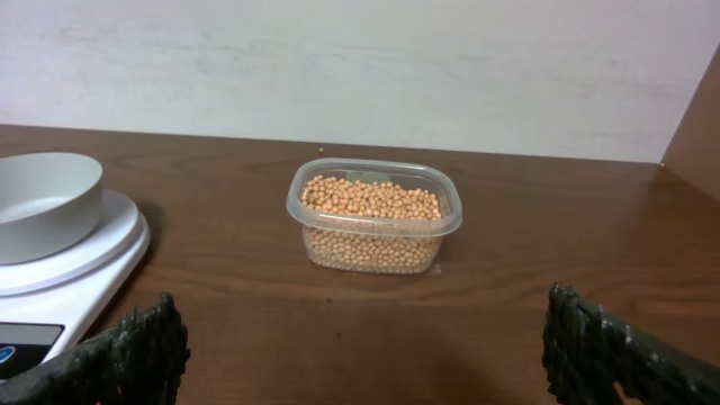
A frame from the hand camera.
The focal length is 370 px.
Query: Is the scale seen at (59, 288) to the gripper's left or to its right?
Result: left
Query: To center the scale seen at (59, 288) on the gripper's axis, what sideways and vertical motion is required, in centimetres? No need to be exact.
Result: left: 23 centimetres; down: 11 centimetres
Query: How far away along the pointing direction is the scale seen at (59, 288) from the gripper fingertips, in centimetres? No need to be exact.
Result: about 15 centimetres
